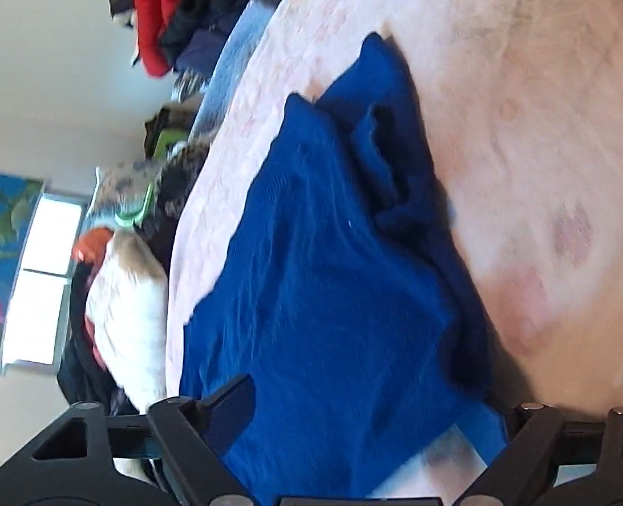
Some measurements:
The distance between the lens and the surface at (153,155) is 89.6 inches.
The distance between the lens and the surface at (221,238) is 18.3 inches.
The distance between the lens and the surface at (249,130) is 17.7 inches.
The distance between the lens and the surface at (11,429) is 60.6 inches.
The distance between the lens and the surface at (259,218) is 12.9 inches.
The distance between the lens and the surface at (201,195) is 24.9 inches.
